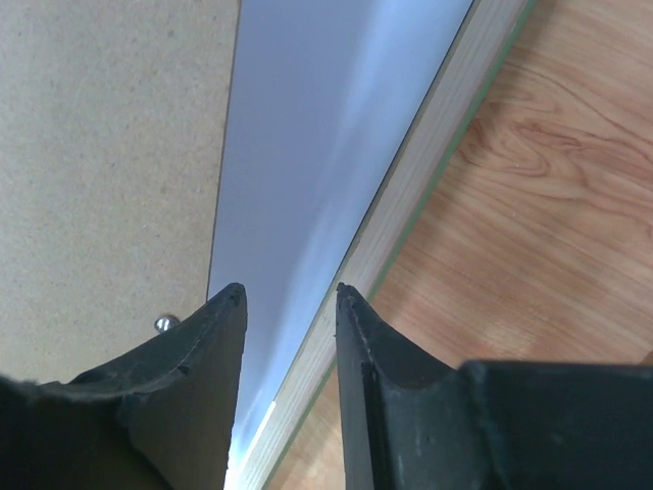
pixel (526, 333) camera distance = 7.5 inches
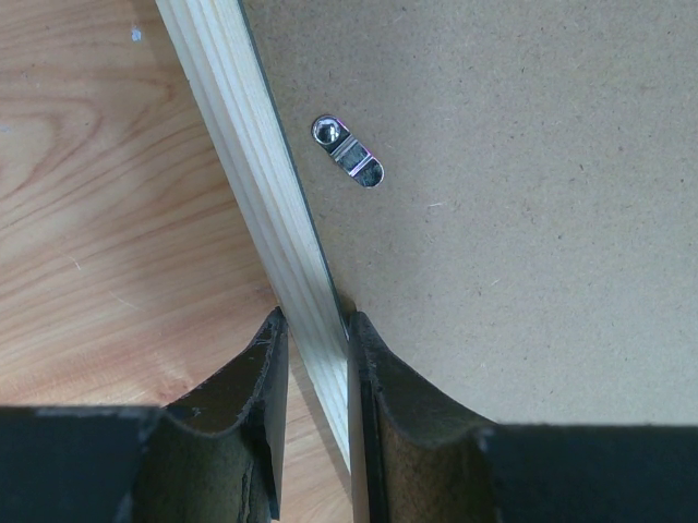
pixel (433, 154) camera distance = 5.5 inches
